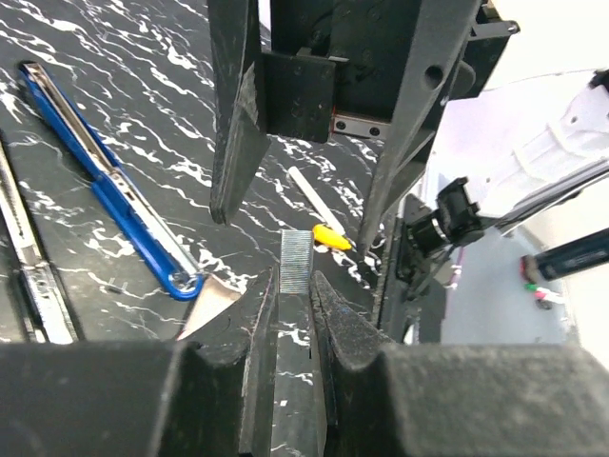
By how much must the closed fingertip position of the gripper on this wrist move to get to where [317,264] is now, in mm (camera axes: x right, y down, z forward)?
(29, 26, 354)

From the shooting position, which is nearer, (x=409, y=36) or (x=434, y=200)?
(x=409, y=36)

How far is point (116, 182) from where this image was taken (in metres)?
0.366

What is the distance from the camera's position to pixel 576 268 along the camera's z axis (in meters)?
0.814

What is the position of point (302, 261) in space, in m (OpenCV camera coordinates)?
(0.002, 0.012, 0.151)

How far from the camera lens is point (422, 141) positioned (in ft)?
0.612

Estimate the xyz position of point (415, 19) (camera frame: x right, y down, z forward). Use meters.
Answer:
(0.053, -0.095, 0.167)

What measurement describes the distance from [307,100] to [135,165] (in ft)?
0.927

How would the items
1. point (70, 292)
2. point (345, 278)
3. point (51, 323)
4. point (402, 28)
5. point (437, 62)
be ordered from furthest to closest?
point (345, 278)
point (70, 292)
point (51, 323)
point (402, 28)
point (437, 62)

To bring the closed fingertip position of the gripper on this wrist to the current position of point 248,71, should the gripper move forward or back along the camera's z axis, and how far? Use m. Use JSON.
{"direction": "forward", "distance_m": 0.025}

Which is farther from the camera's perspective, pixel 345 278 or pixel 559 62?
pixel 345 278

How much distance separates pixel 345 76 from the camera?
197 millimetres

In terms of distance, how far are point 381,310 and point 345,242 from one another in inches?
4.34

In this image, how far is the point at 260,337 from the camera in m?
0.081

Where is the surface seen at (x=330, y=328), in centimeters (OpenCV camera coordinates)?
(0.8, 2.2, 8.5)

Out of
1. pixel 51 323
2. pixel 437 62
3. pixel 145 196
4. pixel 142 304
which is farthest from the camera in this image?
pixel 145 196

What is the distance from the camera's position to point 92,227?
14.18 inches

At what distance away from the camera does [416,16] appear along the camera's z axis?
166 millimetres

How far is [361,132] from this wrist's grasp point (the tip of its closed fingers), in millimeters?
106

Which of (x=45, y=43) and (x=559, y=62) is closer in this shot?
(x=559, y=62)

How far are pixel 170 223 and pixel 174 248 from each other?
0.055m

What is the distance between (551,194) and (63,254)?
0.917 metres

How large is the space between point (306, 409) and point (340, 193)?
12.78 inches

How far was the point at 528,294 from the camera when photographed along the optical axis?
0.812m

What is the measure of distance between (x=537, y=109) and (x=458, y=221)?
36.2cm

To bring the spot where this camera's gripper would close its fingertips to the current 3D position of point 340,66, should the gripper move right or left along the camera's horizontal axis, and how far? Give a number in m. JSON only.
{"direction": "right", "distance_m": 0.024}

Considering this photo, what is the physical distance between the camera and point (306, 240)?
0.150 m
